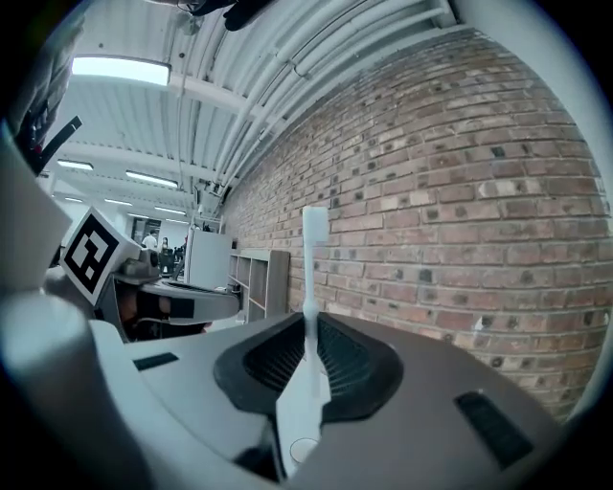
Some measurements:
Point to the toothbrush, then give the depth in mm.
[315, 228], 106 mm
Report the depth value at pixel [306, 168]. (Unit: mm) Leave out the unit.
827
